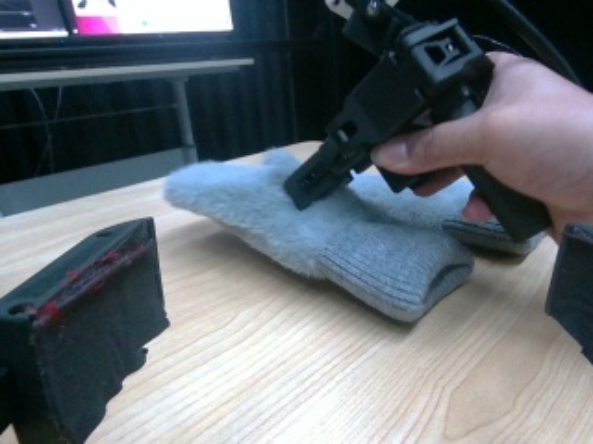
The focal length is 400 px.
* **the mitten at (x=360, y=241) depth estimate:** 231 mm
* **nearest to cam (the point at (x=512, y=202)|the point at (x=214, y=246)):** the point at (x=512, y=202)
* **measured depth of the point at (x=343, y=396):** 175 mm
* **the point at (x=56, y=139) depth from viewpoint:** 1617 mm
* **the point at (x=582, y=256) observed depth:** 80 mm
